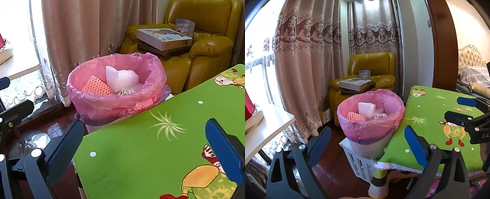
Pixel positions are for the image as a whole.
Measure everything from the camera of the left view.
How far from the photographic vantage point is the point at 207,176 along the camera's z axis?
169 mm

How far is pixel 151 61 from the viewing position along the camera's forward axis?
0.390m

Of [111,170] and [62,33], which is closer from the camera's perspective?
[111,170]

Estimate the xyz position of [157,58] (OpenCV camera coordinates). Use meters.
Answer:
(0.084, -0.100, 0.355)

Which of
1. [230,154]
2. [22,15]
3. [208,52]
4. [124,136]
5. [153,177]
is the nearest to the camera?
[230,154]

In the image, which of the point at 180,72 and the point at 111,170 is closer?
the point at 111,170

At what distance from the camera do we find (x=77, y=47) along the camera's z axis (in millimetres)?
1137

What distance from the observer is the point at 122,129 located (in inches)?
10.64

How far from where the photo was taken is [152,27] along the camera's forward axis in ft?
4.178

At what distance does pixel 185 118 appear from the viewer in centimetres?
27.1

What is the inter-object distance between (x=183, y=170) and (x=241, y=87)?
298 millimetres

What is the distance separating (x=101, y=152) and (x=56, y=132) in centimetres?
117.9

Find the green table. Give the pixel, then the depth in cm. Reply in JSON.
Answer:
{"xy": [230, 121], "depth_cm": 23.8}

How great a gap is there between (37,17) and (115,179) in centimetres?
125.9

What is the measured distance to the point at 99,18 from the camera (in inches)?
47.29

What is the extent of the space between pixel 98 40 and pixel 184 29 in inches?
31.22

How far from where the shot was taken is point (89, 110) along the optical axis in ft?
0.994

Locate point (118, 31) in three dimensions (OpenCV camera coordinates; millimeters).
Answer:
(-52, -681, 1422)
